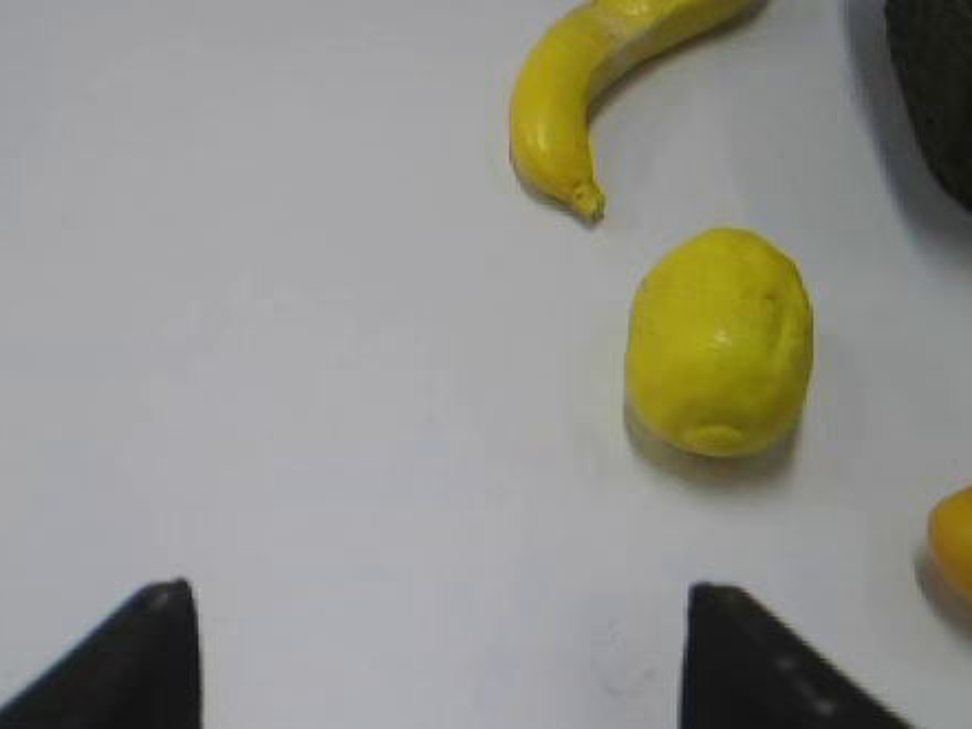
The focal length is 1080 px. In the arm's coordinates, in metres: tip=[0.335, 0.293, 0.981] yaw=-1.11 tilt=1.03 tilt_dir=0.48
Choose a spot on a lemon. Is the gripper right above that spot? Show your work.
Lemon: at (721, 340)
Where the gripper would land: below the picture
Offset right in the picture ≈ 0.094 m
Offset up in the picture ≈ 0.189 m
Picture right, in the arm's axes = (cos(yaw), sin(yaw)) = (cos(-1.11), sin(-1.11)) = (0.445, -0.896)
Picture up, in the arm's axes = (-sin(yaw), cos(yaw)) = (0.896, 0.445)
Move = offset right * picture right + offset up * picture up = 0.094 * (0.445, -0.896) + 0.189 * (0.896, 0.445) = (0.211, 0.000) m
Target = tip + move = (0.335, 0.293) + (0.211, 0.000) = (0.546, 0.293) m
Length of the move = sqrt(0.211^2 + 0.000^2) = 0.211 m
Lined up (within 0.02 m)? 0.211 >= 0.02, so no
